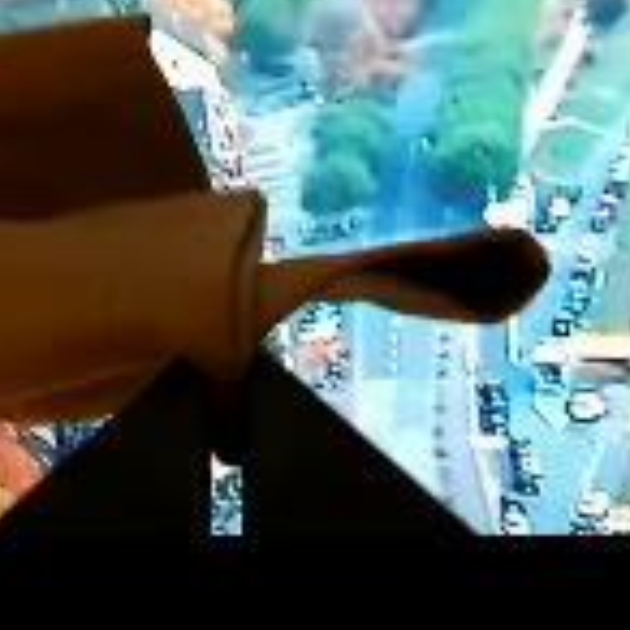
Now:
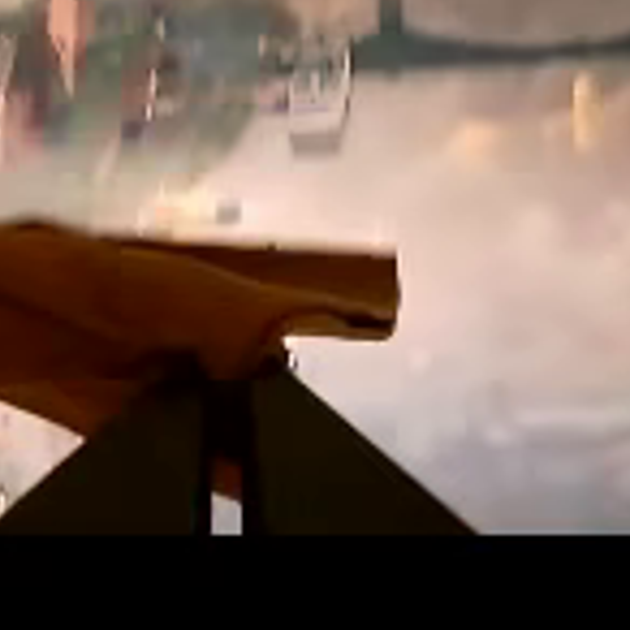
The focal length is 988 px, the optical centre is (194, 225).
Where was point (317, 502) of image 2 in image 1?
on the gripper
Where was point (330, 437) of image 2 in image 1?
on the gripper
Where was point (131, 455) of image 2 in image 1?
on the gripper
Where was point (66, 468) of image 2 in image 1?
on the gripper
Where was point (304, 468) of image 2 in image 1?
on the gripper
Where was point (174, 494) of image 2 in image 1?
on the gripper
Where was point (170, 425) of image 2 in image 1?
on the gripper
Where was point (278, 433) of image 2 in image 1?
on the gripper
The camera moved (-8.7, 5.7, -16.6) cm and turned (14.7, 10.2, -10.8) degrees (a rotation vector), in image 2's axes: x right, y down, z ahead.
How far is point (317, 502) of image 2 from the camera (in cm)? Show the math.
Same point in image 1: it moves with the camera, so can't triangulate
Depth ≈ 10.9 cm
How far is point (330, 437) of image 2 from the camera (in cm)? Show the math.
Same point in image 1: it moves with the camera, so can't triangulate
Depth ≈ 12.6 cm
